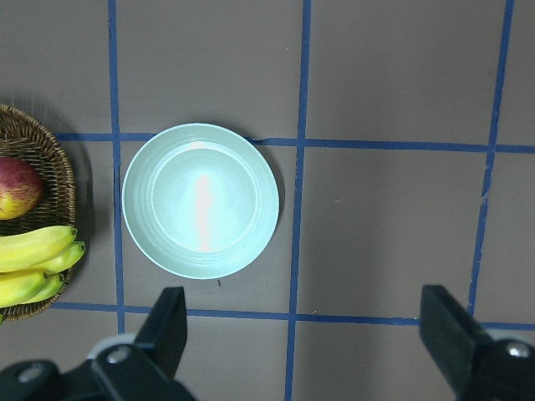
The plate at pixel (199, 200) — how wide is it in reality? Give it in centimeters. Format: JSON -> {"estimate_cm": 19.7}
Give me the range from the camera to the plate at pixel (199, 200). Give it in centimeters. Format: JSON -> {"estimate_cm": 51.0}
